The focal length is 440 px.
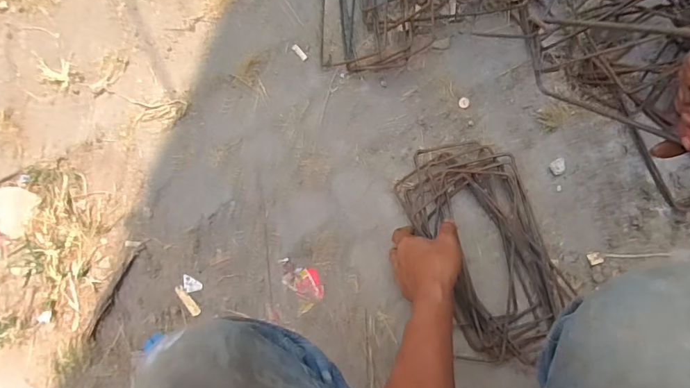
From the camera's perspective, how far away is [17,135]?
31.52 inches

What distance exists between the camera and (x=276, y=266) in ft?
2.207

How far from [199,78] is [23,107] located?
1.020 ft

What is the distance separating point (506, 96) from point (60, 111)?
0.716 m

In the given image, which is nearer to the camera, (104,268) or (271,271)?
(271,271)

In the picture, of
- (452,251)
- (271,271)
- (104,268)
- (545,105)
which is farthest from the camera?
(104,268)

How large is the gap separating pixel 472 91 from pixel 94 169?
0.621m

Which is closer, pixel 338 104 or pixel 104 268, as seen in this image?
pixel 338 104

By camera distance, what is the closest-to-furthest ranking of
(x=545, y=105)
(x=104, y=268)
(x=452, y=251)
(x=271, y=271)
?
(x=452, y=251), (x=545, y=105), (x=271, y=271), (x=104, y=268)

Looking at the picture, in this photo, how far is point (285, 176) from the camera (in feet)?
2.242

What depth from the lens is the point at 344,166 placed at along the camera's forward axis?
665mm

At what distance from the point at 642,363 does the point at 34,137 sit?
0.909 meters

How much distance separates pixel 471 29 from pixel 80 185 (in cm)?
67.1

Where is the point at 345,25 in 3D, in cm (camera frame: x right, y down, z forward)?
(0.3, -25.5, 68.9)

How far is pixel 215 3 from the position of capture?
75.8 centimetres

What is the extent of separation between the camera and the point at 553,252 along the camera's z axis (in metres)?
0.579

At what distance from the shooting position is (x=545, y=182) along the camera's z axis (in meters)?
0.590

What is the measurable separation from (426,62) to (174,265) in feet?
1.625

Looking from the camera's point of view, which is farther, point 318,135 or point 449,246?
point 318,135

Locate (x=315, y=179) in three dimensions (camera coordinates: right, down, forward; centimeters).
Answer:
(-4.1, -2.1, 67.1)

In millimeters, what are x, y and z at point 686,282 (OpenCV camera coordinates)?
(178, 46, 213)

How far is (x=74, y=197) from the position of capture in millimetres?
777

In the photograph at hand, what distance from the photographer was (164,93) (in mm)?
758
